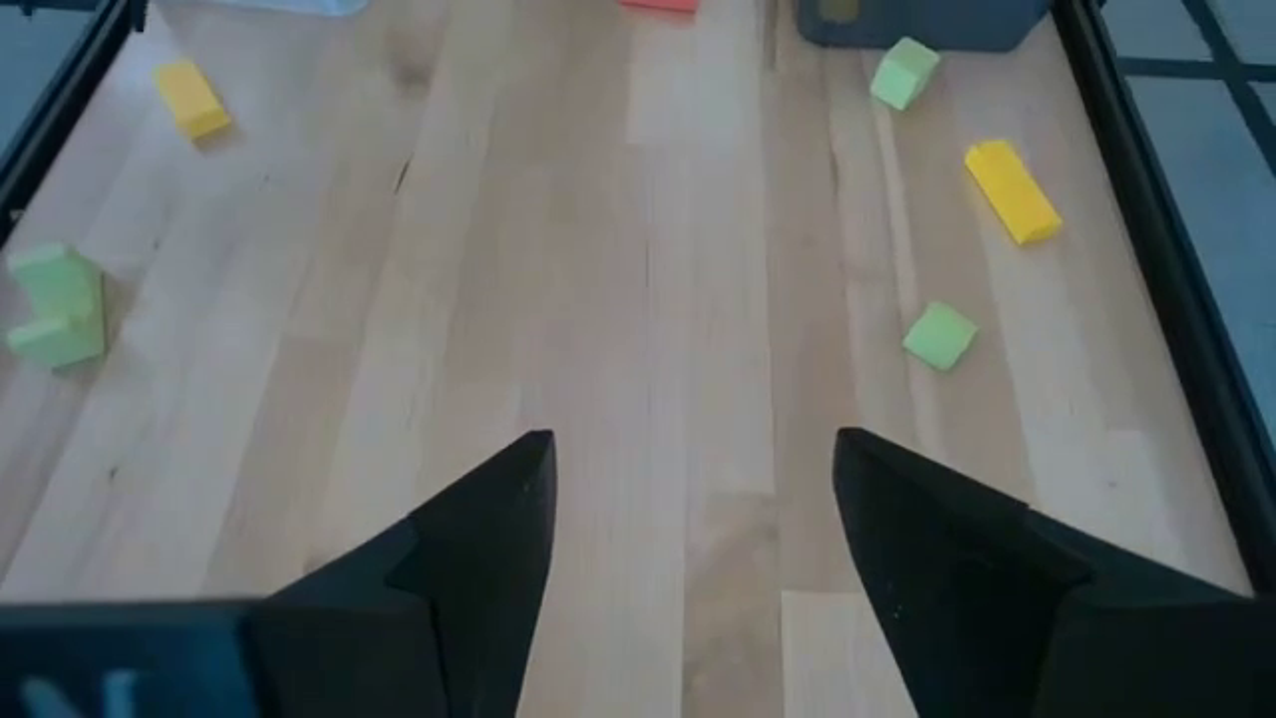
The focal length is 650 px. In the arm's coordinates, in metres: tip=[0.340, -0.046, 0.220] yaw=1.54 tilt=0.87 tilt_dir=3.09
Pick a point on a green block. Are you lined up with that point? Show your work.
Green block: pixel (942, 336)
Going straight down, the gripper lands at: (641, 629)
Error right in the picture: about 0.174 m
Error up in the picture: about 0.155 m
Picture right, in the arm's axes = (cos(yaw), sin(yaw)) = (cos(1.54), sin(1.54)) = (0.031, 1.000)
Picture up, in the arm's axes = (-sin(yaw), cos(yaw)) = (-1.000, 0.031)
Move = error right * picture right + error up * picture up = 0.174 * (0.031, 1.000) + 0.155 * (-1.000, 0.031) = (-0.150, 0.179) m
Target = tip + move = (0.340, -0.046) + (-0.150, 0.179) = (0.190, 0.133) m
Distance to move = sqrt((-0.150)^2 + 0.179^2) = 0.234 m
Lined up (within 0.02 m)? 0.234 >= 0.02, so no
